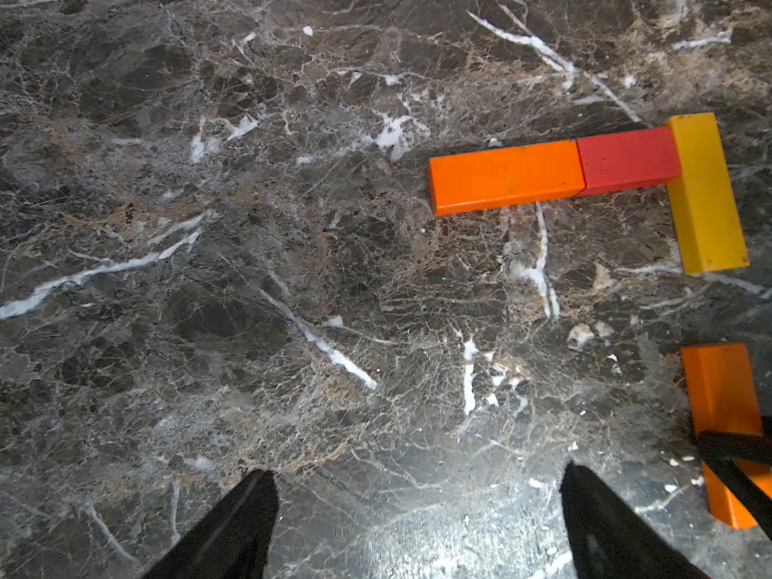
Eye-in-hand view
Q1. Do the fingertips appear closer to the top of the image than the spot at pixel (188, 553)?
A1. yes

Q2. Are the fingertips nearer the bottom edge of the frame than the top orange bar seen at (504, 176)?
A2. yes

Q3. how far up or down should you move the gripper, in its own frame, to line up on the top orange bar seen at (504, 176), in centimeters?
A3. up 4.6 centimeters

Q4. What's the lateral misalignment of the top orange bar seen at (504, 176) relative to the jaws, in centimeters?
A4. right 5.3 centimeters

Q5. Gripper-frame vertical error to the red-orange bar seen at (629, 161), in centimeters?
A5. up 5.3 centimeters

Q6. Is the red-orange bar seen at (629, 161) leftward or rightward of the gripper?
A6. right

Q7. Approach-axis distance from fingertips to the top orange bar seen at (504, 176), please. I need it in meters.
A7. around 0.147 meters

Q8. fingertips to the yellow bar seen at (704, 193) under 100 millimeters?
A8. no

